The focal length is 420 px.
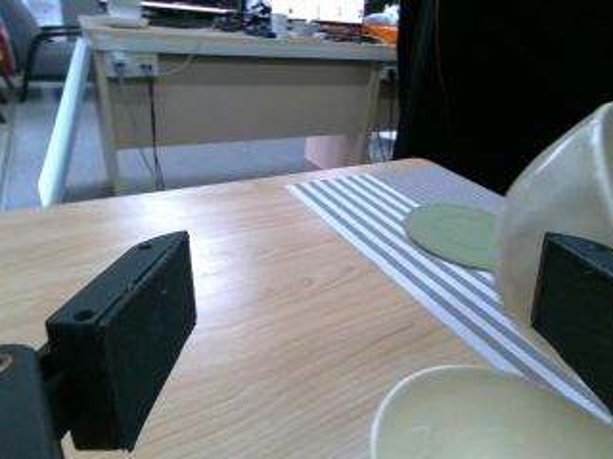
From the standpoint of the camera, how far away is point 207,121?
167.8 cm

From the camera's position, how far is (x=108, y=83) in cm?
144.8

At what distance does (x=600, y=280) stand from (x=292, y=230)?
0.414 meters

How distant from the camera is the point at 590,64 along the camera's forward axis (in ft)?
3.437

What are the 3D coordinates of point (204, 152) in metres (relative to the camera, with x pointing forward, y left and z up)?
(2.161, 0.521, 0.398)

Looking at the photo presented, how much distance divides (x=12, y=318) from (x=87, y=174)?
1683 millimetres

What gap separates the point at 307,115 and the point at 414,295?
1607mm

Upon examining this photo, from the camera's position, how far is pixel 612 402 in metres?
0.072

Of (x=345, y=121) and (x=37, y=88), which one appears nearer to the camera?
(x=345, y=121)

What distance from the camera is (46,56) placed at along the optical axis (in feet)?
10.662

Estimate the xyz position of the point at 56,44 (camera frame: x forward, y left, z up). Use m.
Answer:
(3.246, 1.898, 1.409)

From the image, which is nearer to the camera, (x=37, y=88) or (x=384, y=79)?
(x=384, y=79)

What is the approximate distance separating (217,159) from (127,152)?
555 mm

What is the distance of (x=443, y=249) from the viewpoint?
1.511 ft

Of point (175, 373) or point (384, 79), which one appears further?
point (384, 79)

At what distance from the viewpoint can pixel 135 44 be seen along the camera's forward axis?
4.626ft

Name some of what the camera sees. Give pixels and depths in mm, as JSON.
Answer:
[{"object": "tilted bowl", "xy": [564, 201], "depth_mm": 163}]

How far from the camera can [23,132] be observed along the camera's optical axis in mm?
2556
